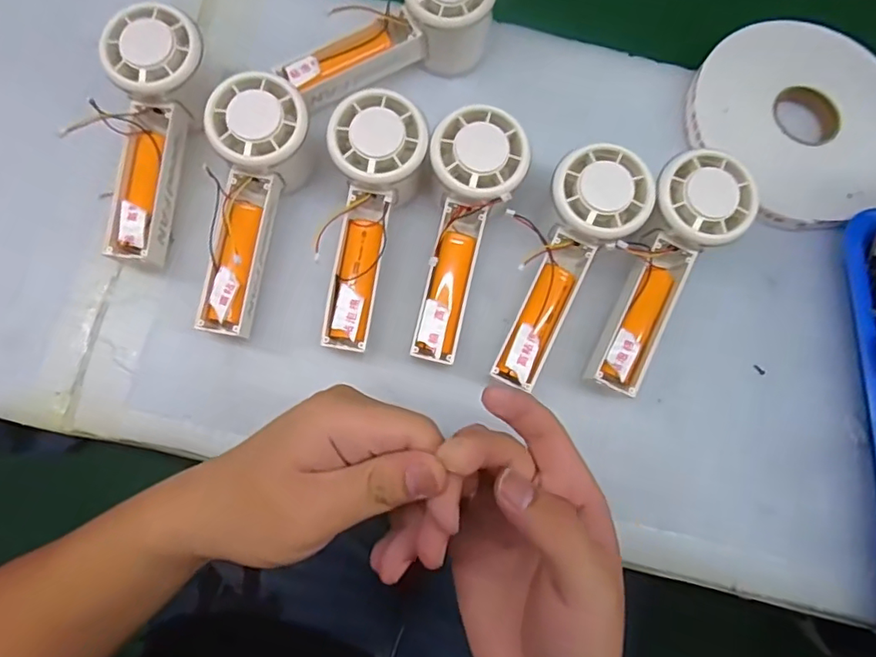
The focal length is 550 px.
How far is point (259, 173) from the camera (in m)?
0.297
